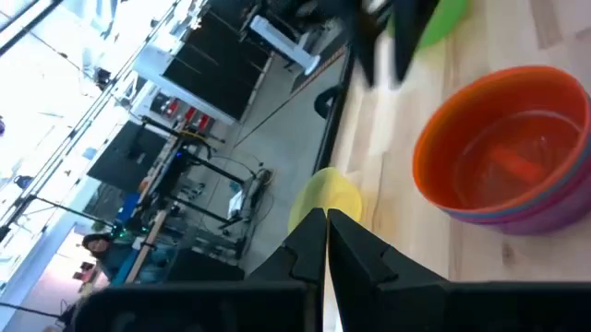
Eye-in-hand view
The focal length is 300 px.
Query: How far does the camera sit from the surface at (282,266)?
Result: Approximately 6.4 centimetres
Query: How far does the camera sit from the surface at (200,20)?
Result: Approximately 462.7 centimetres
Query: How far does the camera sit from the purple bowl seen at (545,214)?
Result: Approximately 18.9 centimetres
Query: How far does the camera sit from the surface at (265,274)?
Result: Approximately 6.1 centimetres
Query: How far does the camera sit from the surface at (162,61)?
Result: Approximately 443.3 centimetres
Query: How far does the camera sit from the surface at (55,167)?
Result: Approximately 387.3 centimetres
